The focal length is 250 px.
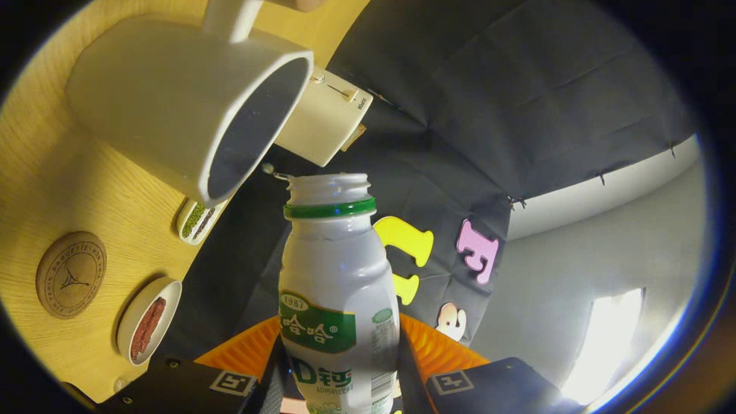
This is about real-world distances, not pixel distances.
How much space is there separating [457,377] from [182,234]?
387 millimetres

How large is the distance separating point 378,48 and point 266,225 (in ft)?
2.713

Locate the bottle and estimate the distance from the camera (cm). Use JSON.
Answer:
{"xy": [338, 307], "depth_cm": 8.6}

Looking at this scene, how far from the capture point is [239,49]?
61 mm

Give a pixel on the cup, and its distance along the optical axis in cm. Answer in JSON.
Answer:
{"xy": [188, 105], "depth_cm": 5.9}

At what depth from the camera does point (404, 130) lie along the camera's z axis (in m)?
1.081

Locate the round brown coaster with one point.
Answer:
[70, 274]

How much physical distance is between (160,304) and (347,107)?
1.769 ft

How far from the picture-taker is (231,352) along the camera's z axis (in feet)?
0.266

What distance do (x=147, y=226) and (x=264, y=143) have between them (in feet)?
0.728

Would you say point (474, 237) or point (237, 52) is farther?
point (474, 237)

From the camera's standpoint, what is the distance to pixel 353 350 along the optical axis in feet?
0.286

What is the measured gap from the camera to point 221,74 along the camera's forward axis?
0.194 ft

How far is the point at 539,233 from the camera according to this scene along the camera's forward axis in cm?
200.5

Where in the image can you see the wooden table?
[36,185]

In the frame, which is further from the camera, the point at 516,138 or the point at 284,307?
the point at 516,138

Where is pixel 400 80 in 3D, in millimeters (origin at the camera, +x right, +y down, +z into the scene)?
(140, -578, 872)

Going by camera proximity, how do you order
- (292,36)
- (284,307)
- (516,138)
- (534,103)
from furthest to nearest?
(516,138), (534,103), (292,36), (284,307)

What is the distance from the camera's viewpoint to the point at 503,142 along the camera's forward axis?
1.018 m

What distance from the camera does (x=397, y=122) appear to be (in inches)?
42.27

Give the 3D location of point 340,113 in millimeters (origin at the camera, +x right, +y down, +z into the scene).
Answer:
(-49, -201, 436)
